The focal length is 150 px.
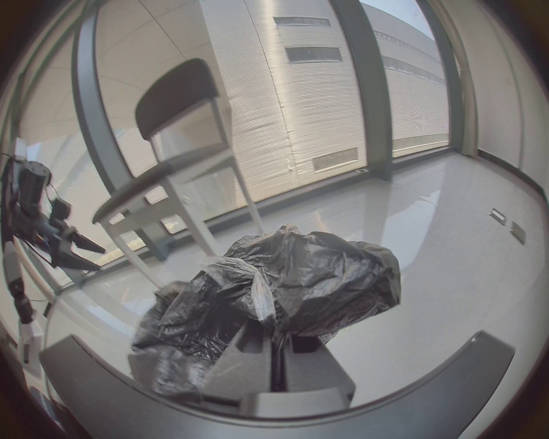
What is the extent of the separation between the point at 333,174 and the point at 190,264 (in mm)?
985

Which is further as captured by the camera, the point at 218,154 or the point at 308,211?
the point at 308,211

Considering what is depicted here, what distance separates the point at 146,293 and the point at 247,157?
2.966 ft

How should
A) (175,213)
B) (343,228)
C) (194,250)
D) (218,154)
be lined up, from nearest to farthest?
(175,213) → (218,154) → (343,228) → (194,250)

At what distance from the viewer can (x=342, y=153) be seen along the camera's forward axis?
0.83 meters

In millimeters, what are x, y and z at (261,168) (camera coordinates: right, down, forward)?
(-73, -287, 796)

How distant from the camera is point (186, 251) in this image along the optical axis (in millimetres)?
769

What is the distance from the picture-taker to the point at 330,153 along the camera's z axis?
818 millimetres

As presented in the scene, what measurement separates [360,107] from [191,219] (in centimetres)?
106.5

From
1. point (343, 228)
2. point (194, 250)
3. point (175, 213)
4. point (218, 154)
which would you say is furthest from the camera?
point (194, 250)

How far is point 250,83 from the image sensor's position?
22.29 inches

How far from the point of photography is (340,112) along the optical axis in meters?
0.70

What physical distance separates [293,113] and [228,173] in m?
0.47

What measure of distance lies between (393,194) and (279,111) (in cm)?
74.9

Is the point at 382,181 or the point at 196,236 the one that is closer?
the point at 196,236

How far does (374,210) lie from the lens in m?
0.62

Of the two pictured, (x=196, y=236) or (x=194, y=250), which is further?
(x=194, y=250)

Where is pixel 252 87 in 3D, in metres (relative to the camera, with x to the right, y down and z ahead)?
(-0.106, -0.657, 0.577)

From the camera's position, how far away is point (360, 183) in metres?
0.85

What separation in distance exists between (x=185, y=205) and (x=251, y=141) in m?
0.61

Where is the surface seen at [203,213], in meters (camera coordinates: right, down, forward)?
(-0.420, -0.040, 0.826)

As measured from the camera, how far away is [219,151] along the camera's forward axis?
39.2 cm

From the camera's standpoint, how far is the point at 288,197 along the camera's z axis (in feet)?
2.72
